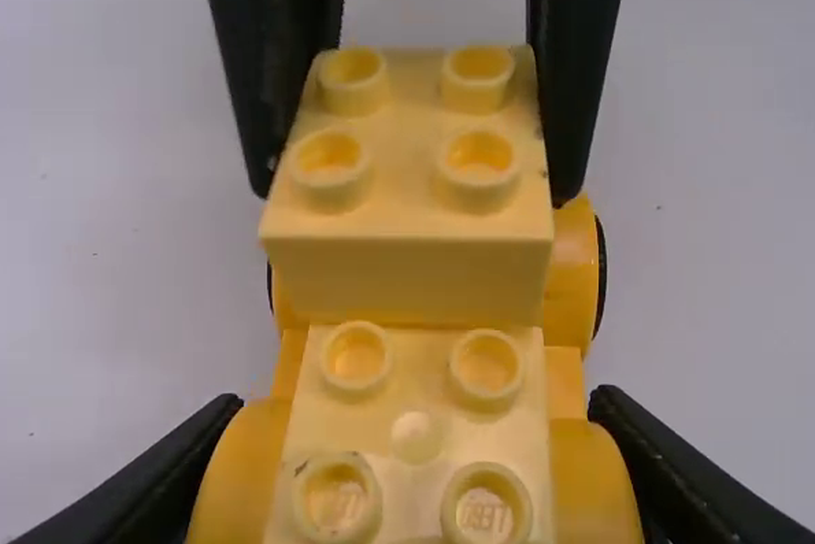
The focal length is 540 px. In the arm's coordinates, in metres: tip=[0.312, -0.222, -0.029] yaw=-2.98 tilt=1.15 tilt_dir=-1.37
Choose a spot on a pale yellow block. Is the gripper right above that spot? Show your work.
Pale yellow block: at (410, 281)
Going straight down, the gripper lands at: (415, 419)
Error right in the picture ≈ 0.003 m
Error up in the picture ≈ 0.005 m
Picture right, in the arm's axes = (cos(yaw), sin(yaw)) = (cos(-2.98), sin(-2.98)) = (-0.987, -0.161)
Picture up, in the arm's axes = (-sin(yaw), cos(yaw)) = (0.161, -0.987)
Move = error right × picture right + error up × picture up = 0.003 × (-0.987, -0.161) + 0.005 × (0.161, -0.987) = (-0.002, -0.005) m
Goal = tip + move = (0.312, -0.222) + (-0.002, -0.005) = (0.310, -0.227) m
Length of the move = √((-0.002)² + (-0.005)²) = 0.005 m
Lined up (within 0.02 m)? 0.005 < 0.02, so yes
